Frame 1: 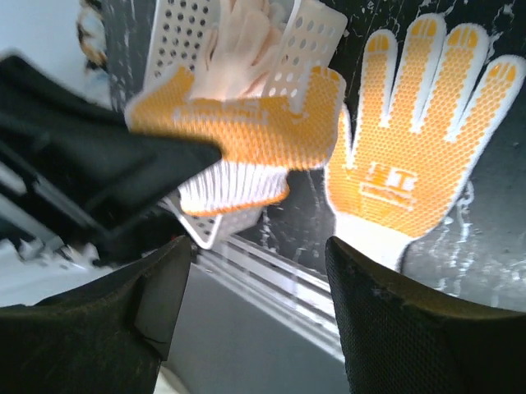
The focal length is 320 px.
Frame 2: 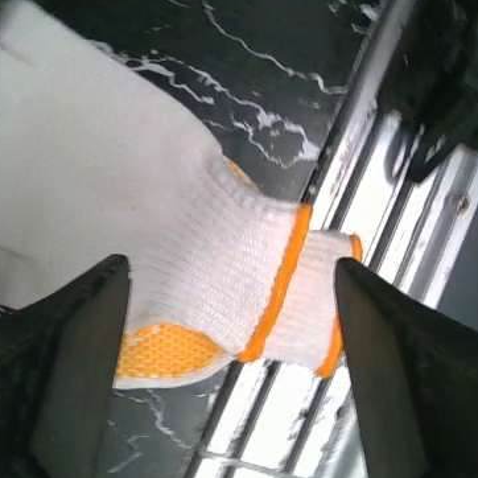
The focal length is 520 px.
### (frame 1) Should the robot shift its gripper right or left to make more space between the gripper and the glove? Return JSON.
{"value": "left"}

